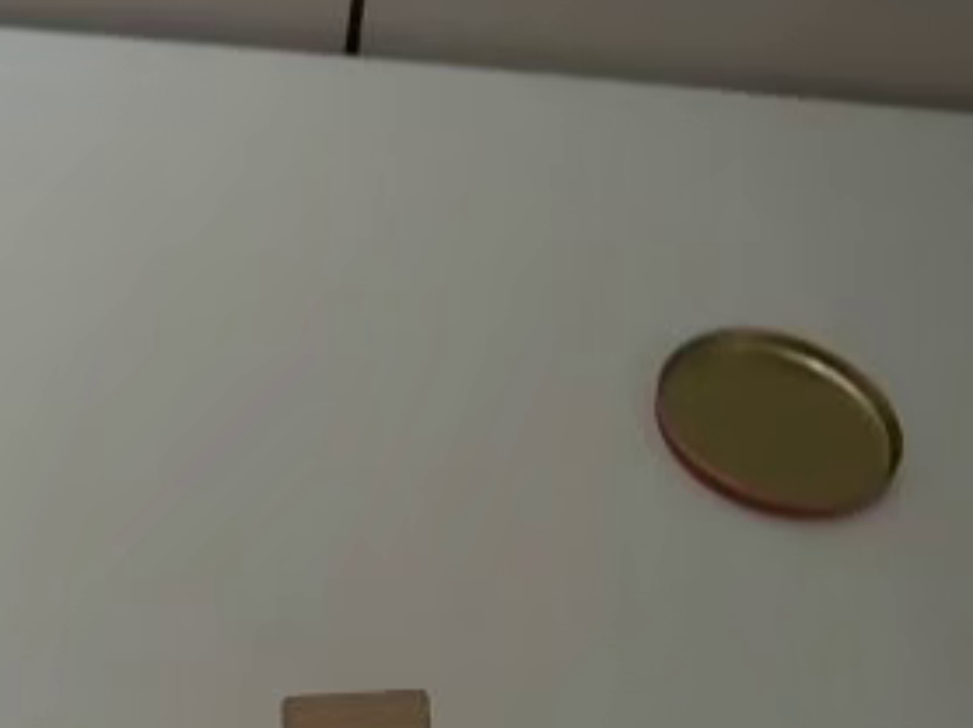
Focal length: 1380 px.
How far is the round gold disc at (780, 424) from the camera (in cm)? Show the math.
Physical span ≈ 6.5 cm
Opposite edges: (667, 368), (889, 479)
Apparent span = √((889 - 667)² + (479 - 368)²) = 248 px
Distance = focal length · physical span / apparent span = 1380 · 6.5 / 248 = 36.2 cm
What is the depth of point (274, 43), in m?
0.459
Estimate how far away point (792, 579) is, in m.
0.342
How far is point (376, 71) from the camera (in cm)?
45.2
